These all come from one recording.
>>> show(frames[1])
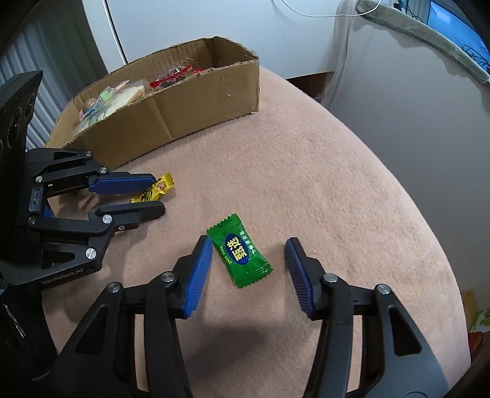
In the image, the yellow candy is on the left.
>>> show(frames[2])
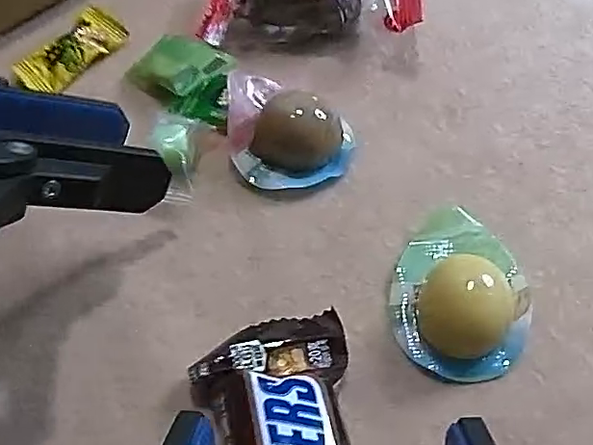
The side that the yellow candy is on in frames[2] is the right.
